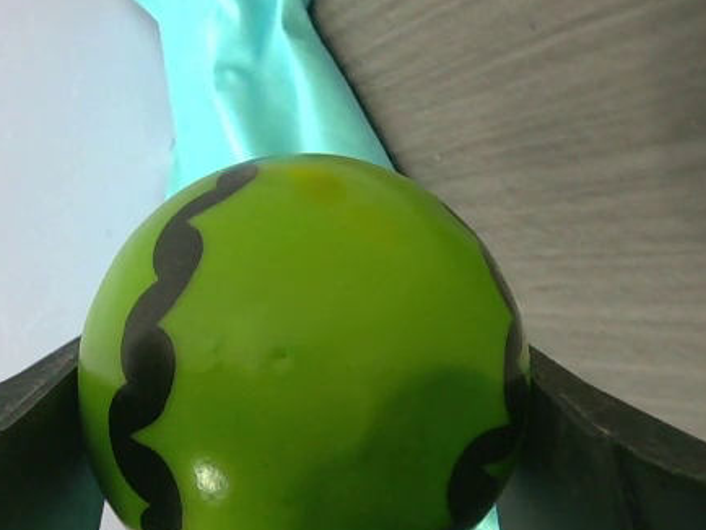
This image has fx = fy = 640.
Operator: How far is it from the point at x=671, y=143 over to the point at x=70, y=223?
[A] 293 millimetres
[B] 196 millimetres
[C] 438 millimetres
[D] 131 millimetres
Robot: C
Operator: depth from camera for the point at x=70, y=223
[A] 168 millimetres
[B] 288 millimetres
[C] 495 millimetres
Robot: C
Operator: Need to know the nearer one: the point at x=270, y=140 or the point at x=628, y=446.
[A] the point at x=628, y=446
[B] the point at x=270, y=140
Robot: A
Operator: What's the range from the camera to the point at x=116, y=7?
[A] 327 millimetres
[B] 516 millimetres
[C] 815 millimetres
[D] 1288 millimetres
Robot: B
Operator: I'm trying to figure out if the point at x=158, y=444 or the point at x=671, y=143 is closer to the camera. Which?
[A] the point at x=158, y=444
[B] the point at x=671, y=143
Robot: A
Operator: how far is the point at x=628, y=446 from the point at x=116, y=7 in real life
[A] 849 millimetres
[B] 545 millimetres
Robot: B
Operator: For this image, determine the depth of the point at x=620, y=7.
[A] 800 millimetres
[B] 198 millimetres
[C] 398 millimetres
Robot: B
Operator: Judging from the image, how far is the point at x=620, y=7 from the point at x=270, y=140?
[A] 73 millimetres
[B] 155 millimetres
[C] 686 millimetres
[D] 326 millimetres
Robot: B
